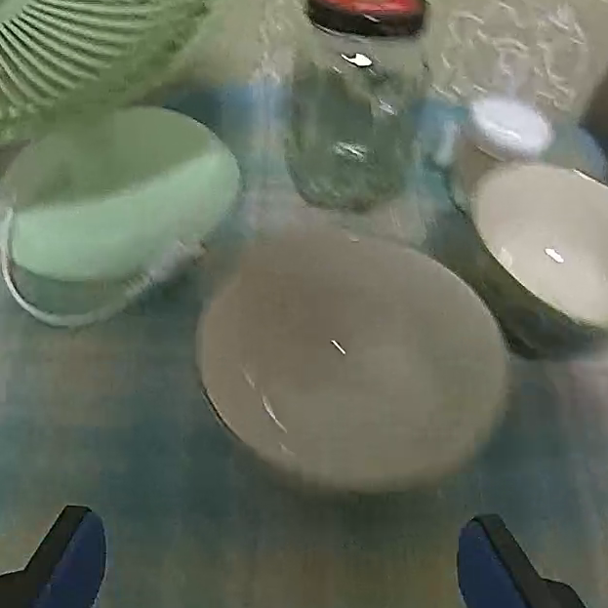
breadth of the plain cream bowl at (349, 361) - 5 in
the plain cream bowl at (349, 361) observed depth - 11 in
